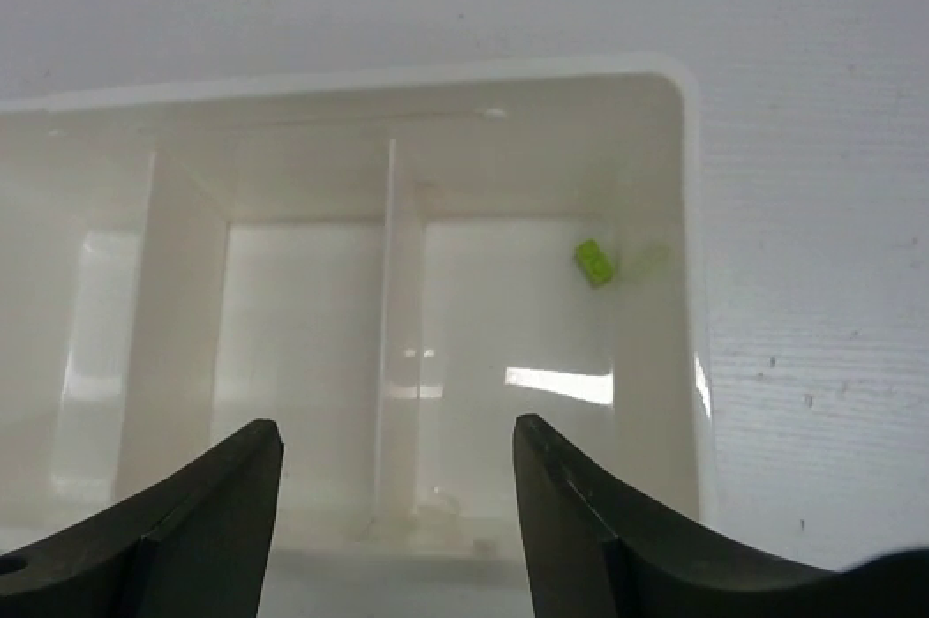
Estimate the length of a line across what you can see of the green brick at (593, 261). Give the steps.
Real size ≈ 1.7 cm
Edge pixels: (583, 242), (604, 281)
Apparent size = √((604 − 583)² + (281 − 242)²) = 44 px
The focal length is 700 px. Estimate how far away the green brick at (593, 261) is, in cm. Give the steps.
Depth = focal length × real size ÷ apparent size = 700 × 1.7 ÷ 44 = 27.0 cm
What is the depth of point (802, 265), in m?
0.264
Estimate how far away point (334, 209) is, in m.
0.285
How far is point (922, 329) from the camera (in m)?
0.252
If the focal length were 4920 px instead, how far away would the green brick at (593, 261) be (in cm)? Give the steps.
Depth = focal length × real size ÷ apparent size = 4920 × 1.7 ÷ 44 = 190.1 cm
